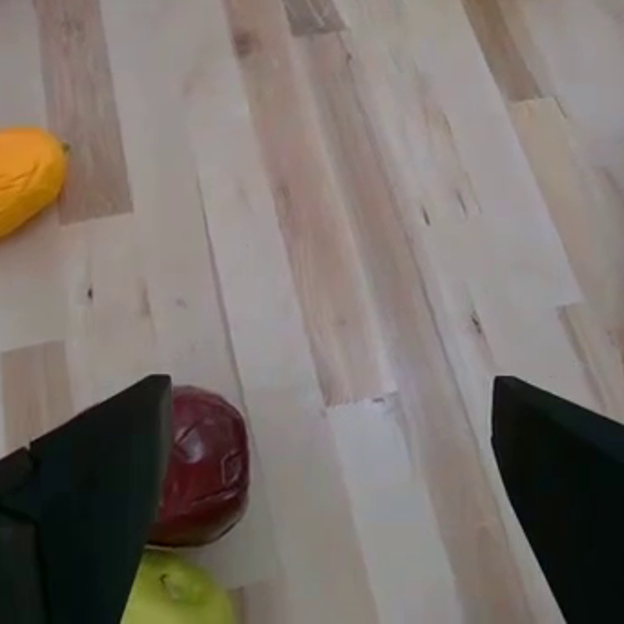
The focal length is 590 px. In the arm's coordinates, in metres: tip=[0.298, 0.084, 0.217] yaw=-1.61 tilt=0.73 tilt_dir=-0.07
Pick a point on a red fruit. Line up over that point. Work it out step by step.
Red fruit: at (208, 469)
Where the gripper would land: (284, 485)
Error right in the image: about -0.036 m
Error up in the image: about 0.003 m
Image right, in the arm's axes = (cos(yaw), sin(yaw)) = (cos(-1.61), sin(-1.61)) = (-0.039, -0.999)
Image up, in the arm's axes = (-sin(yaw), cos(yaw)) = (0.999, -0.039)
Move = error right * image right + error up * image up = -0.036 * (-0.039, -0.999) + 0.003 * (0.999, -0.039) = (0.004, 0.036) m
Goal = tip + move = (0.298, 0.084) + (0.004, 0.036) = (0.302, 0.120) m
Distance to move = sqrt(0.004^2 + 0.036^2) = 0.036 m
Lined up before the move (within 0.02 m)? 0.036 >= 0.02, so no
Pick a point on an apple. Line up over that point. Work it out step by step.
Apple: at (176, 593)
Where the gripper would land: (284, 485)
Error right in the image: about -0.049 m
Error up in the image: about -0.049 m
Image right, in the arm's axes = (cos(yaw), sin(yaw)) = (cos(-1.61), sin(-1.61)) = (-0.039, -0.999)
Image up, in the arm's axes = (-sin(yaw), cos(yaw)) = (0.999, -0.039)
Move = error right * image right + error up * image up = -0.049 * (-0.039, -0.999) + (-0.049) * (0.999, -0.039) = (-0.047, 0.051) m
Goal = tip + move = (0.298, 0.084) + (-0.047, 0.051) = (0.251, 0.135) m
Distance to move = sqrt((-0.047)^2 + 0.051^2) = 0.069 m
Lined up before the move (within 0.02 m)? 0.069 >= 0.02, so no
